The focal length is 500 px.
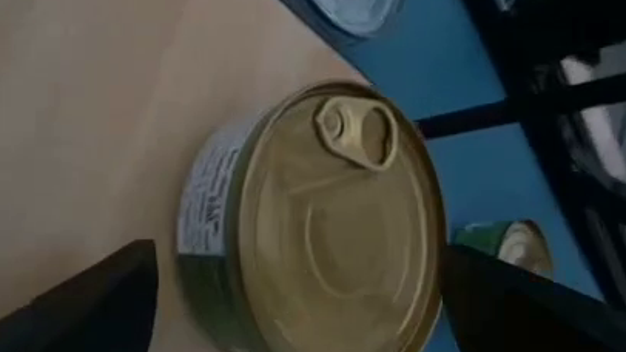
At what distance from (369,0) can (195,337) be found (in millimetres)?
176

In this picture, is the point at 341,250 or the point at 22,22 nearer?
the point at 22,22

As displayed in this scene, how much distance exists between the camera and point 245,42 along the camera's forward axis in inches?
6.45

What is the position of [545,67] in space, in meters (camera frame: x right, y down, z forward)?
(0.170, -0.080, 0.388)

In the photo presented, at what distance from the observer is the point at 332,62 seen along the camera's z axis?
0.192 meters

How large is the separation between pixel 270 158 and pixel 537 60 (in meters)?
0.313

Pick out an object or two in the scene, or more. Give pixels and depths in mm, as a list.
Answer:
- gold tin [321,243]: 135 mm

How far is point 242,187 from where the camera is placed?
11.9cm

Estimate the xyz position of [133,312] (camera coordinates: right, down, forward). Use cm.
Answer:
(-3.2, 2.4, 8.6)

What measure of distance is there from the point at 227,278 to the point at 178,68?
0.064 m

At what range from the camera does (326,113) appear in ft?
0.439

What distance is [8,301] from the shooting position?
0.105 m

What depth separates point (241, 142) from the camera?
0.128 meters

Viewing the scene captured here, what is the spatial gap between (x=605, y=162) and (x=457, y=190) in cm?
21.0

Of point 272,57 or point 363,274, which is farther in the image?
point 272,57

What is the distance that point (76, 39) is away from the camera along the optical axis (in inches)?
4.86

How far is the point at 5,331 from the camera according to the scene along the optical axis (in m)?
0.062

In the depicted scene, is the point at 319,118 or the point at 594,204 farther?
the point at 594,204
